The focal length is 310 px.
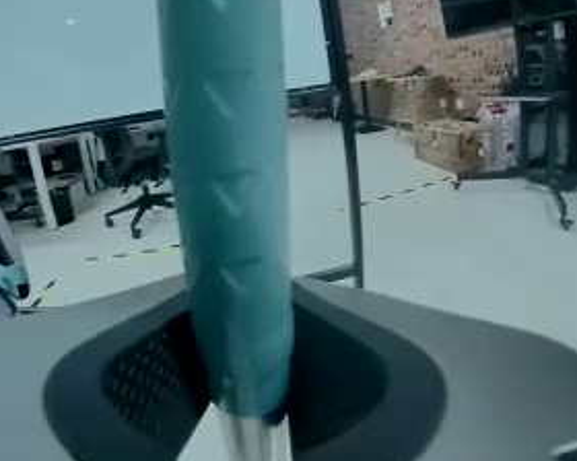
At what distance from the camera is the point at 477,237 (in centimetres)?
145.7

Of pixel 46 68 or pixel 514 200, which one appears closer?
pixel 46 68

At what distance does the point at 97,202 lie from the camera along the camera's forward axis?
252.8 cm

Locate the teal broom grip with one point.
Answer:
(231, 155)

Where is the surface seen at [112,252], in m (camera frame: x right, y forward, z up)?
(-1.017, 1.726, -0.178)

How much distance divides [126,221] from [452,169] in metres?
2.404

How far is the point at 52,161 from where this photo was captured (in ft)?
9.512

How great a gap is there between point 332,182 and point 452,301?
143.6 centimetres

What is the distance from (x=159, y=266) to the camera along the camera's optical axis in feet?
5.198

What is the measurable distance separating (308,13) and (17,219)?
2.966 meters

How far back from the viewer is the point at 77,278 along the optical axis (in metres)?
1.489

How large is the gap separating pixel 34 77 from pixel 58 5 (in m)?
0.154

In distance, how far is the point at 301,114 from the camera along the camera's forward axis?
5248 mm

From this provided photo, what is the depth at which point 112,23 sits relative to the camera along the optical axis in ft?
1.406

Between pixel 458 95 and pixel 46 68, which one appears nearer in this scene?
pixel 46 68

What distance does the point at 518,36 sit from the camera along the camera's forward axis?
1.364m

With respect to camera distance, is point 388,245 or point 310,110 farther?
point 310,110

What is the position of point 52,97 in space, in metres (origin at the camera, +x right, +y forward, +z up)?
(-0.460, 0.465, 0.227)
